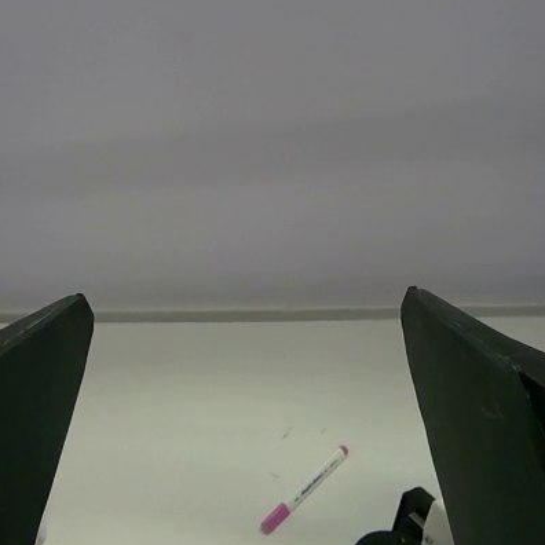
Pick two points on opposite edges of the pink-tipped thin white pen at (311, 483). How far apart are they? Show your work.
Real span ≈ 12.5 cm
Opposite edges: (262, 530), (347, 450)
Span in the image = √((347 − 262)² + (530 − 450)²) = 117 px
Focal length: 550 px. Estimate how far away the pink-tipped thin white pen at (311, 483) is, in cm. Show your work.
Depth = focal length × real span / span in the image = 550 × 12.5 / 117 = 58.8 cm
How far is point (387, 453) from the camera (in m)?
0.599
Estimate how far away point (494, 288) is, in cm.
76.1
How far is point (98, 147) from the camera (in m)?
0.736
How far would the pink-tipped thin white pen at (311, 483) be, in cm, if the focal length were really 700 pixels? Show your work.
Depth = focal length × real span / span in the image = 700 × 12.5 / 117 = 74.8 cm
